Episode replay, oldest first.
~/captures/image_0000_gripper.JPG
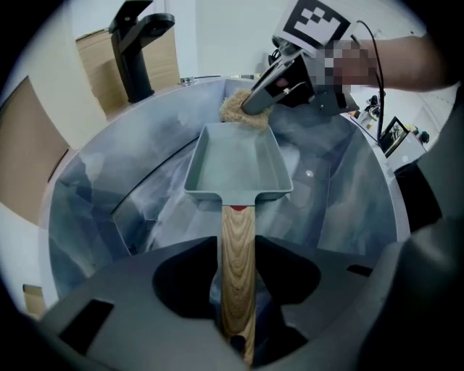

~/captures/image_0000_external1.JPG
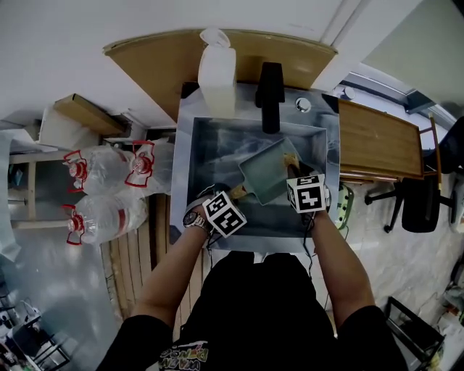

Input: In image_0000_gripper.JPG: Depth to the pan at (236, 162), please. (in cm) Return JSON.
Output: {"result_cm": 22.5}
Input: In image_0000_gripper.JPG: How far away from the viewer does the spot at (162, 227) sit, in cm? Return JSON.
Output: {"result_cm": 15.0}
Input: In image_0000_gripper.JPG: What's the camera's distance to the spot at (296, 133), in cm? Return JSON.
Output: {"result_cm": 23.6}
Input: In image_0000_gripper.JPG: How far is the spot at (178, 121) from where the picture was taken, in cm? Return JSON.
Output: {"result_cm": 20.3}
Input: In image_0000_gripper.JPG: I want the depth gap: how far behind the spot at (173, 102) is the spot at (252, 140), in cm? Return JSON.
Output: {"result_cm": 9.8}
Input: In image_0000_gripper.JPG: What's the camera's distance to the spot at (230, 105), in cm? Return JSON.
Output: {"result_cm": 16.4}
